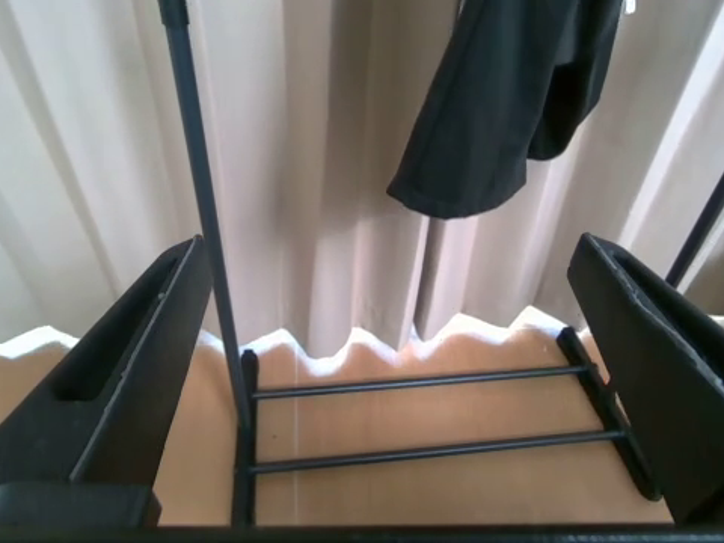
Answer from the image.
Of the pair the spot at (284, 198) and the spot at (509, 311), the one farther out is the spot at (509, 311).
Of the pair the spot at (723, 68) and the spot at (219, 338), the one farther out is the spot at (219, 338).
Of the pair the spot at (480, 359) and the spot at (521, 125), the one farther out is the spot at (480, 359).
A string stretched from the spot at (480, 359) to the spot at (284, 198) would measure 24 in.
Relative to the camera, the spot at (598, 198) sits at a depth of 40 in.
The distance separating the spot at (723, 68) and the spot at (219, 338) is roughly 46 in.
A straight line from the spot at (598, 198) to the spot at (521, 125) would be 26 in long.
